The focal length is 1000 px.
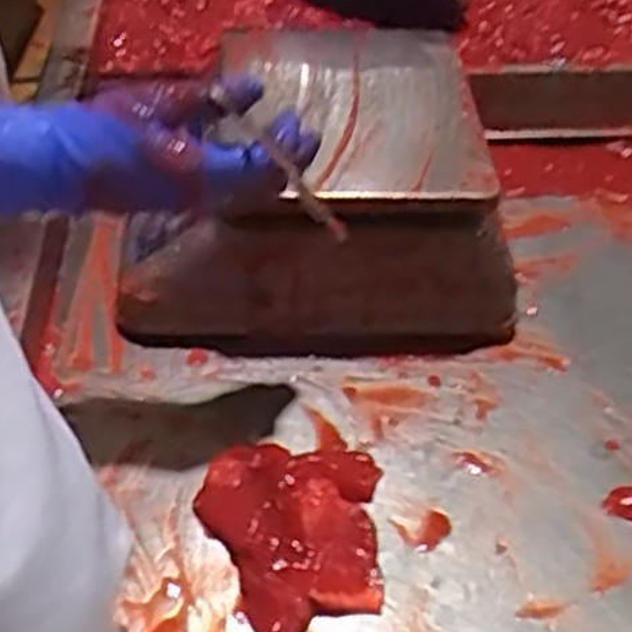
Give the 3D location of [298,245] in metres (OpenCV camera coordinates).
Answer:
(-0.012, -0.047, 0.663)

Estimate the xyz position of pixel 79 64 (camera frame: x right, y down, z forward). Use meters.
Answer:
(-0.219, -0.233, 0.918)

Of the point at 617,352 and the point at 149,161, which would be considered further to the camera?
the point at 617,352

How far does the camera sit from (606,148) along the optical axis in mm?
903

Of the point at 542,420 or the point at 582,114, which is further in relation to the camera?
the point at 582,114

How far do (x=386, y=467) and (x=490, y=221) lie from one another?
0.569ft

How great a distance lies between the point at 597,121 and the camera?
897mm

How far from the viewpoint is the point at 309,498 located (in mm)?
593

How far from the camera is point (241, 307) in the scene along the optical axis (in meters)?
0.684

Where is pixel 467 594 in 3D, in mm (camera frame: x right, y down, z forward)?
(87, 161, 574)

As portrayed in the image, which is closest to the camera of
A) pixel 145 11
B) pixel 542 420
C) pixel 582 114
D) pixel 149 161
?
pixel 149 161

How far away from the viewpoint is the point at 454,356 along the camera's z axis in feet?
2.353

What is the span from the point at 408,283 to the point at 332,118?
0.127 meters

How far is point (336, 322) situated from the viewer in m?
0.697

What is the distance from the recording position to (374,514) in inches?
24.00

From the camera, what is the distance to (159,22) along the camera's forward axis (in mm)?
1013

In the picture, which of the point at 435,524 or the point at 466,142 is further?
the point at 466,142

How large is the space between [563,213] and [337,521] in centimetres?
40.4

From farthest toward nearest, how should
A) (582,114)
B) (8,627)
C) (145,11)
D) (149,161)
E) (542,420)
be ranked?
(145,11) → (582,114) → (542,420) → (149,161) → (8,627)

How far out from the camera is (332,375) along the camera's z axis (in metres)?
0.695

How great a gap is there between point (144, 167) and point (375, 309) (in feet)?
0.765

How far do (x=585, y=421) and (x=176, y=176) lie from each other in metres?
0.336

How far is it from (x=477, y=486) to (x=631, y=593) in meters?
0.110
